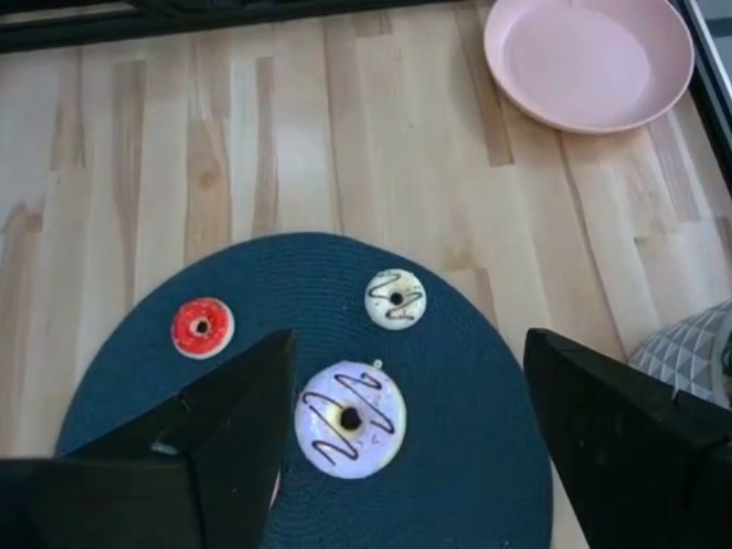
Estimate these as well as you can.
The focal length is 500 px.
Operator: my fingertips and the white donut at [395, 299], less than 600 millimeters apart? Answer yes or no.
Robot: yes
Operator: my fingertips and the orange-red donut at [202, 328], less than 180 millimeters apart? Answer yes or no.
Robot: no
Operator: my fingertips and the white-frosted donut at [351, 410], less than 200 millimeters apart? Answer yes or no.
Robot: no
